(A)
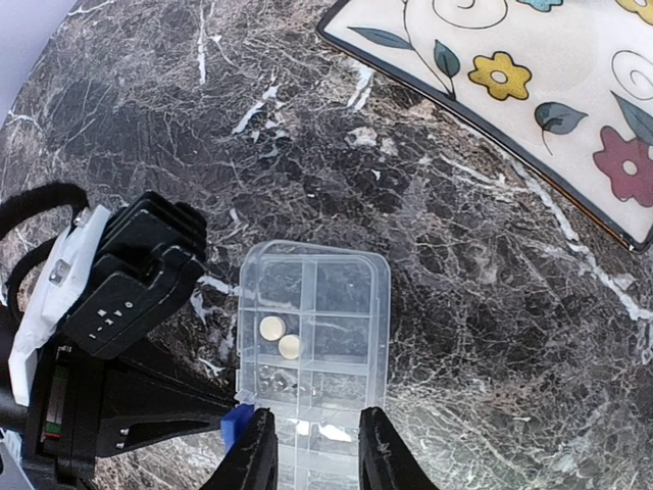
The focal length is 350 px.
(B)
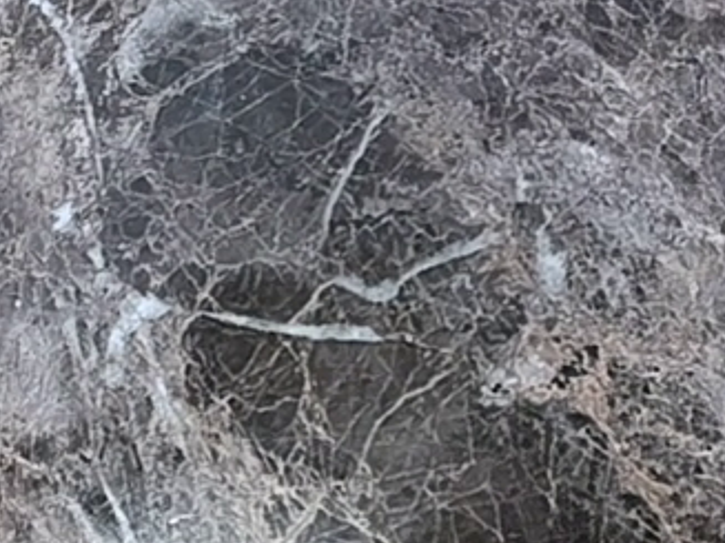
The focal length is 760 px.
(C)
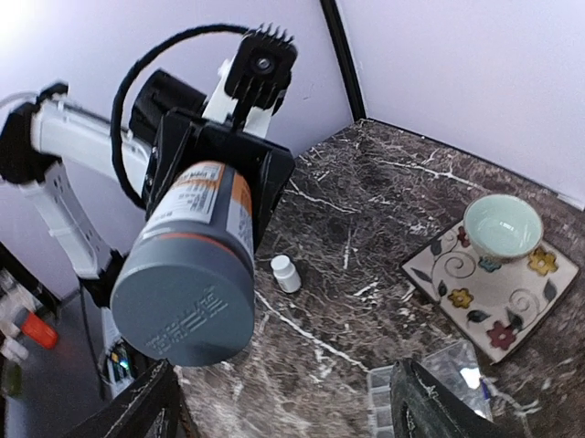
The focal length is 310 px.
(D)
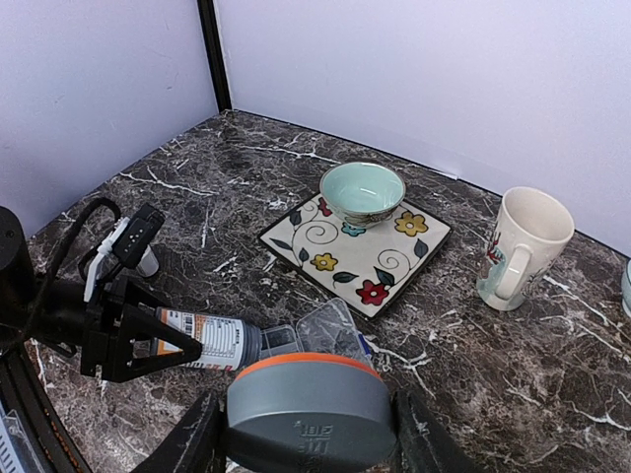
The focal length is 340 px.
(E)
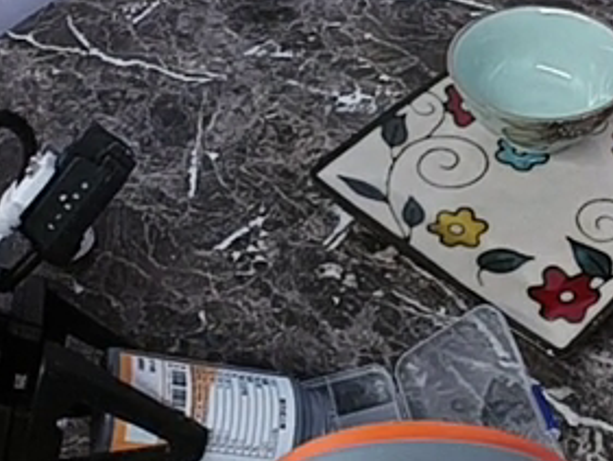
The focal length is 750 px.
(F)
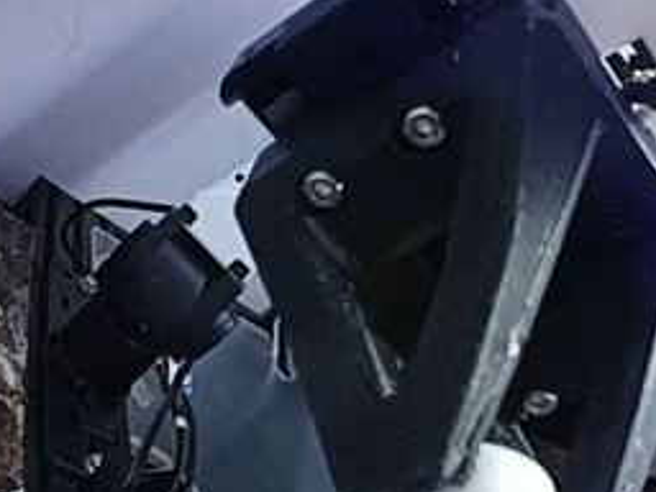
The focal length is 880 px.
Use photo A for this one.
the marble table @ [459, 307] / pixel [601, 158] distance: 104 mm
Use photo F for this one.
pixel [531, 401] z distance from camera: 159 mm
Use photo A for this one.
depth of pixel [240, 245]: 189 mm
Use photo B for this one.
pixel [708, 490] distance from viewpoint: 136 mm
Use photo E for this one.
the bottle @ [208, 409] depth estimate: 308 mm
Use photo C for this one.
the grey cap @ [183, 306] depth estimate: 94 mm
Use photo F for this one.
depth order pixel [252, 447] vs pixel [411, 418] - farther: Pixel [252, 447]
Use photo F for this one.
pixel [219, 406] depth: 723 mm
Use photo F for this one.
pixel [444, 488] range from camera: 100 mm
